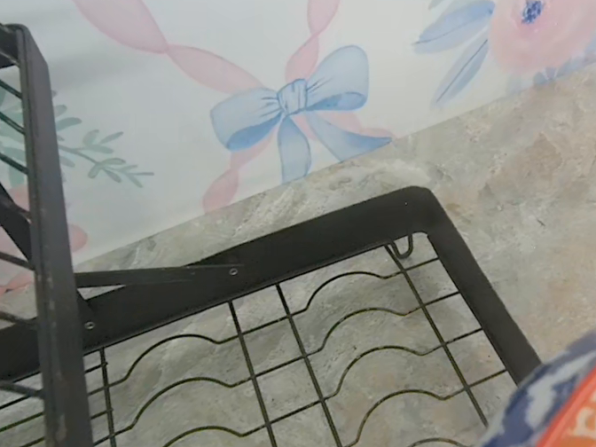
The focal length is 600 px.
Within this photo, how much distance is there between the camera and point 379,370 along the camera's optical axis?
428 mm

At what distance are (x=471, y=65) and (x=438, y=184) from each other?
0.418 feet

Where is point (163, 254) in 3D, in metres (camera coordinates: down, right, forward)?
(0.025, -0.106, 0.547)

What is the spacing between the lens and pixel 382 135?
0.593 metres

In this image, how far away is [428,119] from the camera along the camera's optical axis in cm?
60.0

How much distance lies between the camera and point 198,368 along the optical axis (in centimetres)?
44.5

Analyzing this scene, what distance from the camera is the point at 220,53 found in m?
0.492

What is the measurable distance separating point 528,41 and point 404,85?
0.476 ft

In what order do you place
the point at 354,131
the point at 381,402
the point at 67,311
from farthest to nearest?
1. the point at 354,131
2. the point at 381,402
3. the point at 67,311

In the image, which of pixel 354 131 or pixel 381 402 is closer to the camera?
pixel 381 402

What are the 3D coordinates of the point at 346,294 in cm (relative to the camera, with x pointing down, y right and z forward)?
(5.2, 4.0, 46.4)

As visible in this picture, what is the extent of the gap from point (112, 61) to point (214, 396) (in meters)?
0.233

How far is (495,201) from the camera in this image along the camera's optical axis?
519 millimetres

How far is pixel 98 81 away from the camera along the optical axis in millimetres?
478

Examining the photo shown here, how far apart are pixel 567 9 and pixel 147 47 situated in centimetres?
40.1

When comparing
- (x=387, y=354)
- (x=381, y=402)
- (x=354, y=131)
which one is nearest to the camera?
(x=381, y=402)

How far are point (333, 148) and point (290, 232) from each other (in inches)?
6.29

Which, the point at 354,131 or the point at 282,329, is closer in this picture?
the point at 282,329

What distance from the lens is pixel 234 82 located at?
51.1 centimetres

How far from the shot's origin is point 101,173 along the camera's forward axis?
1.714 feet

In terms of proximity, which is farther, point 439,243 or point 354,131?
point 354,131

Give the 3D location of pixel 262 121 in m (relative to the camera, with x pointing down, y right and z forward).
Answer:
(-0.082, -0.025, 0.540)

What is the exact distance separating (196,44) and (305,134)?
4.90 inches
